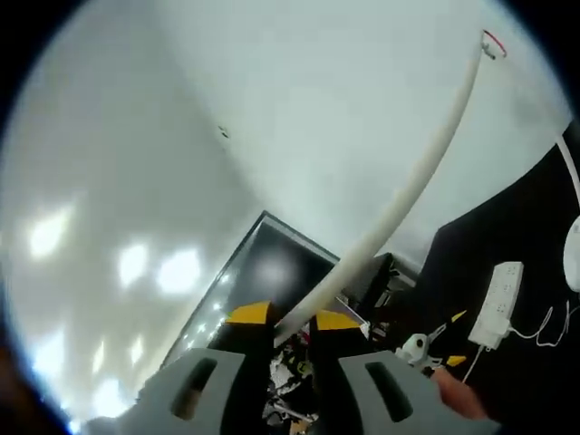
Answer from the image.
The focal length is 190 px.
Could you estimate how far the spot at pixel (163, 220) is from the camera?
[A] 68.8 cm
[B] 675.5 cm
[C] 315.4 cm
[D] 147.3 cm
D
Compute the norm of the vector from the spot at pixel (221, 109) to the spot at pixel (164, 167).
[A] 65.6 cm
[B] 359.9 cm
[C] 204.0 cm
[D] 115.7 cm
A
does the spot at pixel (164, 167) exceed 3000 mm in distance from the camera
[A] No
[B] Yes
A
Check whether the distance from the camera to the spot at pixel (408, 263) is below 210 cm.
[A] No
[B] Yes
B
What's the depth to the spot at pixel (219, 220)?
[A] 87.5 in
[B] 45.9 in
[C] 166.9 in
A
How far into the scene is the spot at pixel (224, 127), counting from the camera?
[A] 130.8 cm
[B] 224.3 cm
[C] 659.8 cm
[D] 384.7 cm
A
